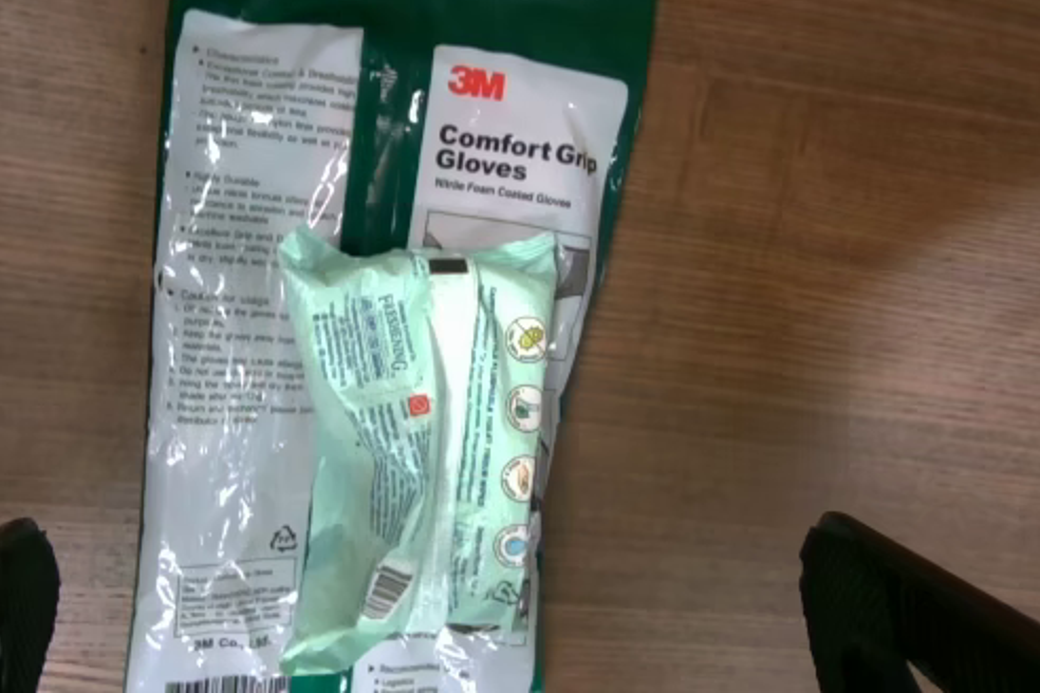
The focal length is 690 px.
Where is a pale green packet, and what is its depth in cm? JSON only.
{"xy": [423, 320], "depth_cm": 18.0}
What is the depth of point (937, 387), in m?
0.246
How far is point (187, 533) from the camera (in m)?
0.197
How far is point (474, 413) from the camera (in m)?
0.184
